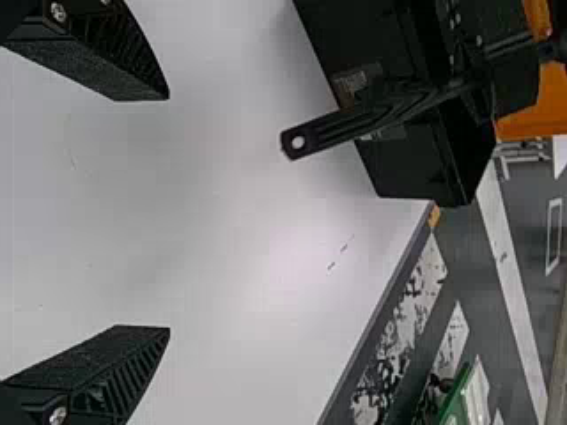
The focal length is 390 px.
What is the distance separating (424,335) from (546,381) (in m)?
4.416

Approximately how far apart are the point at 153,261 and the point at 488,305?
3.709 m

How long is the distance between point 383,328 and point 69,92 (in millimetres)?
2046

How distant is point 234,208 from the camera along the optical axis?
0.420 meters

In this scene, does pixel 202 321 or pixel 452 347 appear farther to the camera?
pixel 452 347

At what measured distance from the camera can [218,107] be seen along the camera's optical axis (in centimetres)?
40.3

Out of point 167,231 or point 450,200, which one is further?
point 450,200

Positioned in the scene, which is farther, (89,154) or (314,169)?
(314,169)

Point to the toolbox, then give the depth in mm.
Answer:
(424, 163), 508 mm

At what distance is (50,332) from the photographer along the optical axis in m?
0.301

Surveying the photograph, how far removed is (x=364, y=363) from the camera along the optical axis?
76.61 inches

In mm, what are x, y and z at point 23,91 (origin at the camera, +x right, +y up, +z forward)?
(-185, 87, 287)

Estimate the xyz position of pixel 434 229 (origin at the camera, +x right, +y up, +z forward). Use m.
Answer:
(1.020, -0.113, 2.518)

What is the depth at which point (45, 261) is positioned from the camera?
298 mm

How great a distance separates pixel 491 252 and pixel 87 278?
3.731 metres

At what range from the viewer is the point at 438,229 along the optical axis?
2.566m

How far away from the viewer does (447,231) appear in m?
2.666

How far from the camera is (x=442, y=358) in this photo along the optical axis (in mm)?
2657
